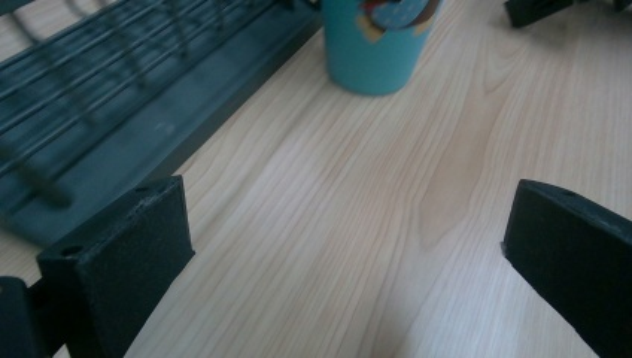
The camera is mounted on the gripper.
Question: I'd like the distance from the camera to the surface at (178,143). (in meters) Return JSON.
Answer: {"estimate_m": 0.166}

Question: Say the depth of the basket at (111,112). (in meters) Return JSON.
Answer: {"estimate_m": 0.167}

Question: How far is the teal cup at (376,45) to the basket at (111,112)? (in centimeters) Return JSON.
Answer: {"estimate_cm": 14.4}

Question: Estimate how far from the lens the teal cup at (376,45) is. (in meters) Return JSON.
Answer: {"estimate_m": 0.175}

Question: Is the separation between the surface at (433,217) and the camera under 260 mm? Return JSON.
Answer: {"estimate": true}

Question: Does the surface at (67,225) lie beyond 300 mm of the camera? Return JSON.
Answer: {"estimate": false}

